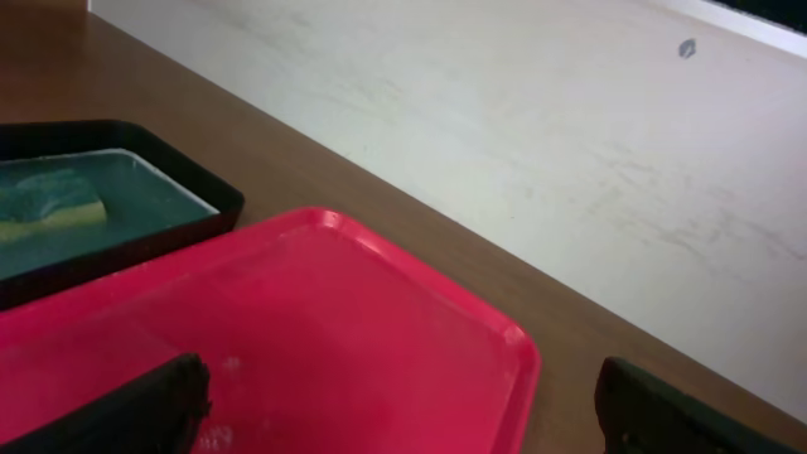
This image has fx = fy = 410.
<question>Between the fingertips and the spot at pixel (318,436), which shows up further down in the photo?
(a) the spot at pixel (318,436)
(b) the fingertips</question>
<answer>a</answer>
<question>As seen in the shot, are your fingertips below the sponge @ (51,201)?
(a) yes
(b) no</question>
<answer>a</answer>
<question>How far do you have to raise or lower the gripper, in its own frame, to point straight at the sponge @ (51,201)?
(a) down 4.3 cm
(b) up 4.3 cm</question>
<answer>a</answer>
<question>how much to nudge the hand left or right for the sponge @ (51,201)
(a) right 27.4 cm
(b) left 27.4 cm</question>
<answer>b</answer>
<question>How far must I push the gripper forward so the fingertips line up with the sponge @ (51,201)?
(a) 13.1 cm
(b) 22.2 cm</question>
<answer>b</answer>
